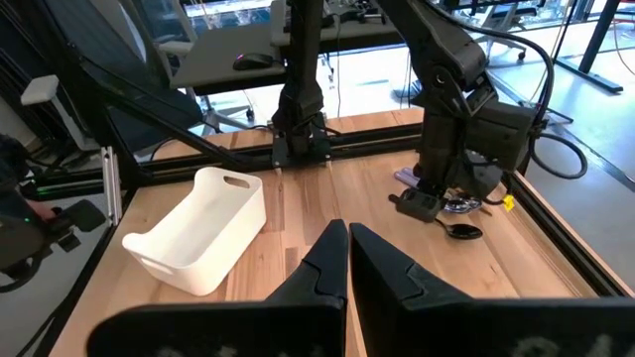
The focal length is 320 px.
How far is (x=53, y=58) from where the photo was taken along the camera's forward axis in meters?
0.507

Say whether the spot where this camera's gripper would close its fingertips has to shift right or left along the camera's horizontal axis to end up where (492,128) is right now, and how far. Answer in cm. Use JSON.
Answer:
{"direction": "right", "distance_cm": 18.5}

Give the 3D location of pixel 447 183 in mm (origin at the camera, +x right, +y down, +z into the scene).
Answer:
(173, 8, 447)

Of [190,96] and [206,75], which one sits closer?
[206,75]

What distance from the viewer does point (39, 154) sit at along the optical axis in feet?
8.281

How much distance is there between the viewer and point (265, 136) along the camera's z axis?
2.589 ft

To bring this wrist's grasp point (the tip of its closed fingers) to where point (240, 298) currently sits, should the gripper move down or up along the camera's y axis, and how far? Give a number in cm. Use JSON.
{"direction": "down", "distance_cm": 15.5}

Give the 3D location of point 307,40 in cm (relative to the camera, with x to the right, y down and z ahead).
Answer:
(-2.6, -22.0, 51.1)

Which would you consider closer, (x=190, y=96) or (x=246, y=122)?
(x=190, y=96)

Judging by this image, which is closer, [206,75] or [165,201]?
[165,201]

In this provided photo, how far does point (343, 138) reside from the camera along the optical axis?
0.729 meters

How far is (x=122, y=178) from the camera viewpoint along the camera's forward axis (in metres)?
0.656

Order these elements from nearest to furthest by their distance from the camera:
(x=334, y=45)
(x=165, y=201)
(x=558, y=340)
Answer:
(x=558, y=340)
(x=165, y=201)
(x=334, y=45)

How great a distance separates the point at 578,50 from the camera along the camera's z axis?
10.242 ft

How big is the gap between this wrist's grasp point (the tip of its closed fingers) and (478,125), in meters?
0.329

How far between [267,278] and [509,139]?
37.4cm

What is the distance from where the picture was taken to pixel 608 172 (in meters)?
1.852

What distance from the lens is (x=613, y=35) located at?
318.9 cm

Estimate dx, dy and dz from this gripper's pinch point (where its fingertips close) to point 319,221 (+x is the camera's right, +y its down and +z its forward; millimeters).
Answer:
(-17, 57, 456)

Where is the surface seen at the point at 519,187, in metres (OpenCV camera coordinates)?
(0.347, 0.017, 0.567)

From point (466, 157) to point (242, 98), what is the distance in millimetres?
2489

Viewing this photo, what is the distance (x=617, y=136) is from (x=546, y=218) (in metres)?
2.282

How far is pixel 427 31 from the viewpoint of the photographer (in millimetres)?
362

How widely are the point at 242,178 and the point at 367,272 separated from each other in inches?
19.81

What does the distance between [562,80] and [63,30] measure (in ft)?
11.283

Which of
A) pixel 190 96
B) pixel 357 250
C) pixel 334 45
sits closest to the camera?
pixel 357 250

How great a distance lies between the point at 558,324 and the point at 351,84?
118.38 inches
